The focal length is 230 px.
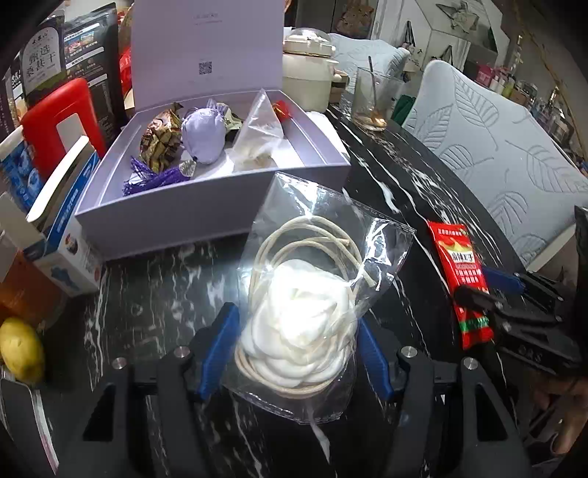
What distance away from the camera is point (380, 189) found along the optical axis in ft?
0.795

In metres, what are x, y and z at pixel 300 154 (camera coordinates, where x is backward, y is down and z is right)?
(-0.252, -0.111, 0.009)

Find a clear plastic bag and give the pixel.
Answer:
[316,294]

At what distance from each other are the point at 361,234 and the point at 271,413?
0.380 ft

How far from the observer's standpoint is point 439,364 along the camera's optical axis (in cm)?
6.6

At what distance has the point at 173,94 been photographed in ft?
0.752

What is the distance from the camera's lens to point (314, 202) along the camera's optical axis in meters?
0.114

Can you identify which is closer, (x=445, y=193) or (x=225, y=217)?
(x=225, y=217)

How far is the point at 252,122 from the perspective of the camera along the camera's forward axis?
0.180 metres

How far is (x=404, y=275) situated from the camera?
0.175 meters

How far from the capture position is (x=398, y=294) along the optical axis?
0.164m

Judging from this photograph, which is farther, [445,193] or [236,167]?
[445,193]

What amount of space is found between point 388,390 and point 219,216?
0.152 meters

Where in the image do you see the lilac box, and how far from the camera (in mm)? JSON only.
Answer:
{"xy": [221, 206], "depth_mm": 155}

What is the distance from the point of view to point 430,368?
61mm

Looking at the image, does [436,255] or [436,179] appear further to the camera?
[436,179]

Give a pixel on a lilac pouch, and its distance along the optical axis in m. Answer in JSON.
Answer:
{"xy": [204, 134], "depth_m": 0.194}

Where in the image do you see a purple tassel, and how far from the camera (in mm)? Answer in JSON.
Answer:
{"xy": [154, 178], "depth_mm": 191}

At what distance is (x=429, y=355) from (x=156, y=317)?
7.98 inches

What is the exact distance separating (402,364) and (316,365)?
0.115 ft

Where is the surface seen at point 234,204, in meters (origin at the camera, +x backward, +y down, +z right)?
(-0.158, -0.032, -0.042)

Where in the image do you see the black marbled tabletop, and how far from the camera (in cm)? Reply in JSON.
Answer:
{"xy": [154, 279], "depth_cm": 15.0}
